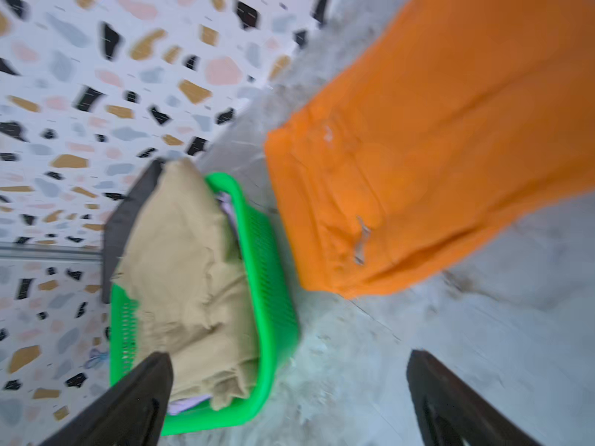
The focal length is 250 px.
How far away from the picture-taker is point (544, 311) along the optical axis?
19.6 cm

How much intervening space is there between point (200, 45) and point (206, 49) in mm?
10

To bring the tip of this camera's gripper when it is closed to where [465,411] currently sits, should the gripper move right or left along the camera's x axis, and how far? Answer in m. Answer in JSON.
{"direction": "right", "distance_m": 0.047}

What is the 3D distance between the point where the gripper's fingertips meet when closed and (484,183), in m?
0.176

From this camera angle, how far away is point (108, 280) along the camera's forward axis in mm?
578

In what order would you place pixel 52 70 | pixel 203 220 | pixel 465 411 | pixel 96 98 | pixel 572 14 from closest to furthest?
pixel 465 411
pixel 572 14
pixel 203 220
pixel 52 70
pixel 96 98

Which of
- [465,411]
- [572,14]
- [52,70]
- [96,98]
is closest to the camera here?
[465,411]

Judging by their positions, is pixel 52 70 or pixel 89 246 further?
pixel 89 246

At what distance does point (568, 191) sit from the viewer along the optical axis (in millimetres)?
164

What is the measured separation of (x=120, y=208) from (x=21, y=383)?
43.5 cm

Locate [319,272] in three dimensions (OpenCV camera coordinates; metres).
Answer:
(0.024, 0.051, 0.279)

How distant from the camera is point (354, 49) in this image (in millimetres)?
339

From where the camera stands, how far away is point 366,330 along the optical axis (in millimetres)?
274

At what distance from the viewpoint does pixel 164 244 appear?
0.360 metres

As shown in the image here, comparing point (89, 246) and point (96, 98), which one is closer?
point (96, 98)

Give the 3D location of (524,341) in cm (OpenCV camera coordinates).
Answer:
(17.8, 8.6, 20.1)

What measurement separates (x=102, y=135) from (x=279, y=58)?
357 mm

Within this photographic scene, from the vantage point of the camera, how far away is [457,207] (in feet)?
0.617

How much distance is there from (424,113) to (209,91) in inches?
14.61

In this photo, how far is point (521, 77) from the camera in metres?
0.197

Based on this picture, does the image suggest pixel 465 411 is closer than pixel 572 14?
Yes

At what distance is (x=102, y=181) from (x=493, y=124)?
2.266 ft

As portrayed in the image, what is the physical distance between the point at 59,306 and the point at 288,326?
75.1 cm

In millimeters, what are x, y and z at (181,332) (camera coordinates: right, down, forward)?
(-156, 136, 331)

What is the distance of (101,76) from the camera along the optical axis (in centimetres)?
37.7

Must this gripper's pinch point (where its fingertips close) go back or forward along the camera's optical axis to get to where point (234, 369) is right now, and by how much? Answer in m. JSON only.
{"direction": "forward", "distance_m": 0.144}

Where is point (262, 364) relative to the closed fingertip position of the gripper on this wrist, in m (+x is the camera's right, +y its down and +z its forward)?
(-0.031, 0.071, 0.135)
